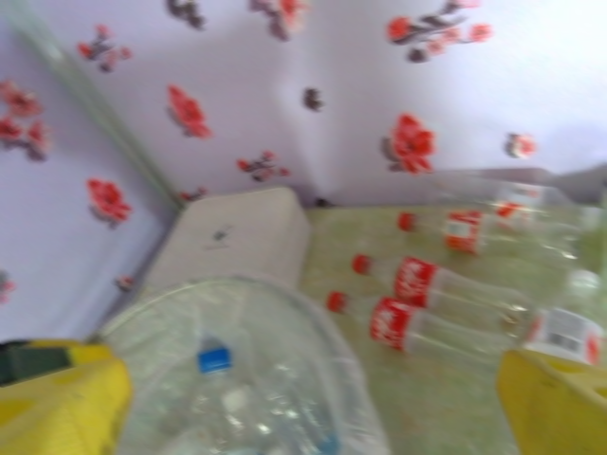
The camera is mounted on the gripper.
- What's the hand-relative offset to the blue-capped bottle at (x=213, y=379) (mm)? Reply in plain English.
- 93mm to the left, 214mm down and 196mm forward, gripper frame.
